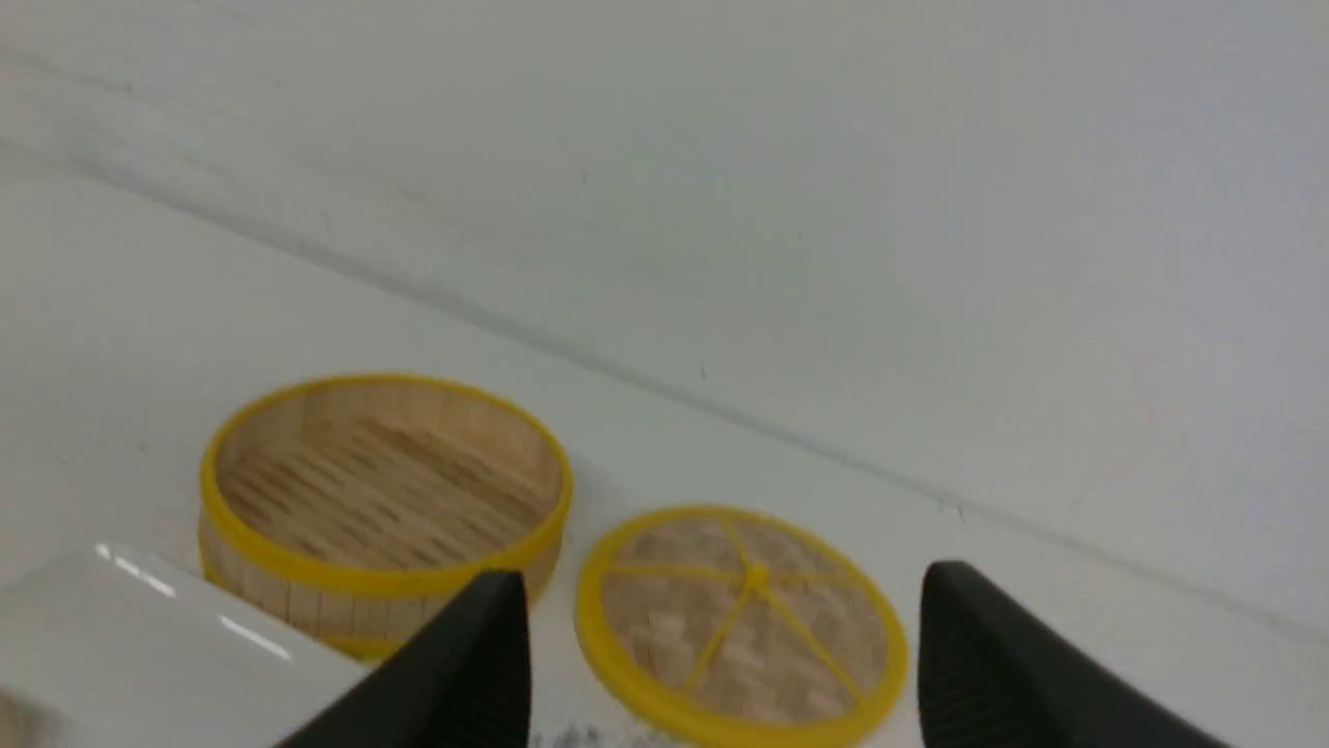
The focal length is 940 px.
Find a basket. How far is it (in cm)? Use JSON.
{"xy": [385, 479], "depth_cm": 64.2}
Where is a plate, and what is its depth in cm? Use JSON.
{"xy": [145, 663], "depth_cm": 49.8}
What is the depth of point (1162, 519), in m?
0.77
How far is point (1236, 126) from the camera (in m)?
0.64
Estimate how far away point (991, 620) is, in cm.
9.8
